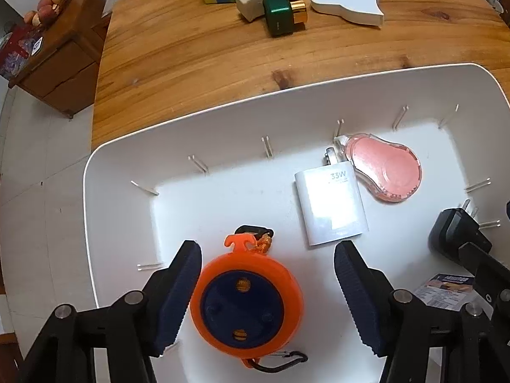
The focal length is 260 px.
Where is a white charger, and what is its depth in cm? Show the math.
Pixel: (331, 202)
Endpoints: (300, 202), (358, 187)
Apparent size = sqrt((358 - 300)^2 + (202 - 187)^2) = 60 px
Actual size ≈ 4.4 cm
Distance = focal length * actual size / apparent size = 260 * 4.4 / 60 = 19.1 cm
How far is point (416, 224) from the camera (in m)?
0.192
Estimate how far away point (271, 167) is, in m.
0.219
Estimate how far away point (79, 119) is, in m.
1.110
